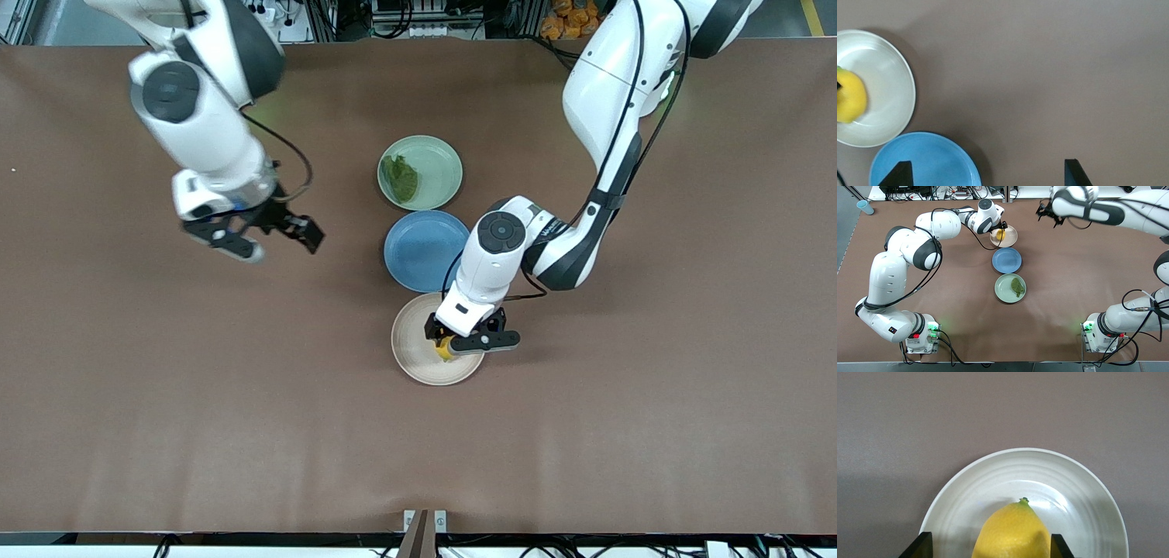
The gripper's remaining advance to be level with the lemon at column 845, row 98 is 24.6 centimeters.
For alignment with the beige plate at column 892, row 102, the direction of travel is left.
The approach depth from the fingertips to the beige plate at column 892, row 102 is about 26.9 centimeters.
The horizontal offset in the image from the tool tip to the blue plate at column 934, row 171 is 11.0 centimeters left.
